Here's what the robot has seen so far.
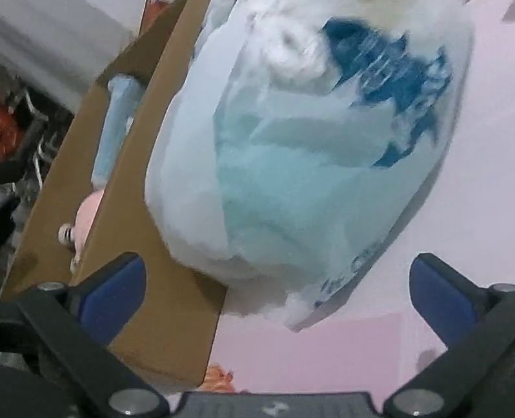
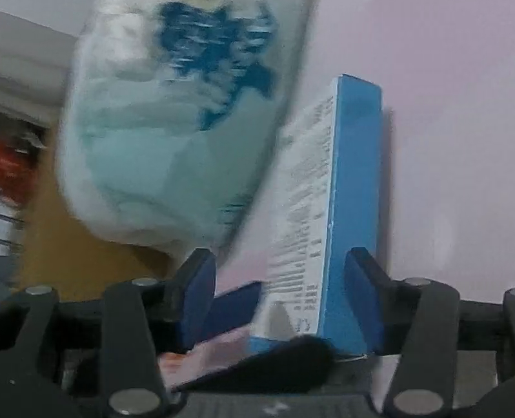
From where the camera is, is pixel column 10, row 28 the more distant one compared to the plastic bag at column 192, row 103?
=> Yes.
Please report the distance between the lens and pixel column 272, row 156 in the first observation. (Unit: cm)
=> 23.9 centimetres.
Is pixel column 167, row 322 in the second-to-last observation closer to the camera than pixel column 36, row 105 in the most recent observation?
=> Yes.
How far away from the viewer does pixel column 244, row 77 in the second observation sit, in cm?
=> 24.2 centimetres.
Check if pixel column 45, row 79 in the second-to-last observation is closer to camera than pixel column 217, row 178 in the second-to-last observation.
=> No.
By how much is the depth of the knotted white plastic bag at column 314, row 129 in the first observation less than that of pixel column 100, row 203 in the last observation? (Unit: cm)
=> 4.4 centimetres.
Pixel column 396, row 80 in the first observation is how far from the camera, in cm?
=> 23.0 centimetres.
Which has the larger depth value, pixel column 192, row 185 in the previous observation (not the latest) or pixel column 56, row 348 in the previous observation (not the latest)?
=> Pixel column 192, row 185 in the previous observation (not the latest).
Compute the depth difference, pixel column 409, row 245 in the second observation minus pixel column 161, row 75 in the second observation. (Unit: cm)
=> -6.2 centimetres.
